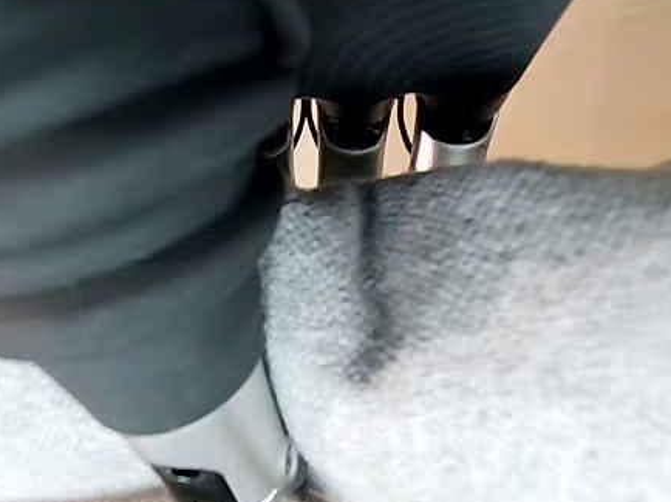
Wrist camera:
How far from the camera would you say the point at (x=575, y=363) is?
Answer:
66 millimeters
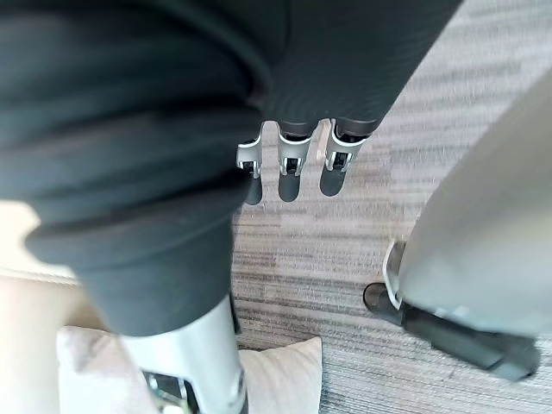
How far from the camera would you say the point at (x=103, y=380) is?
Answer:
293 millimeters
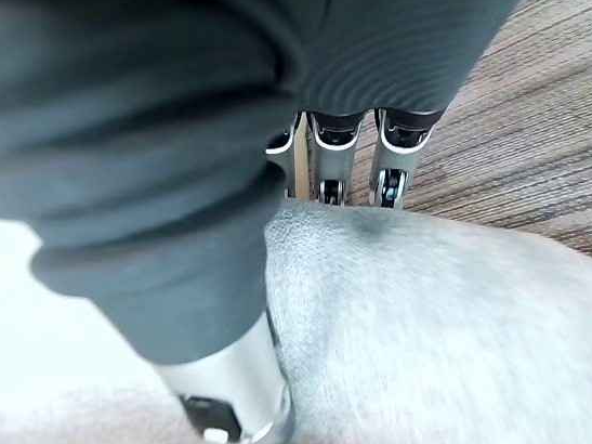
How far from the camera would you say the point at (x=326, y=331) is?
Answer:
88 millimeters
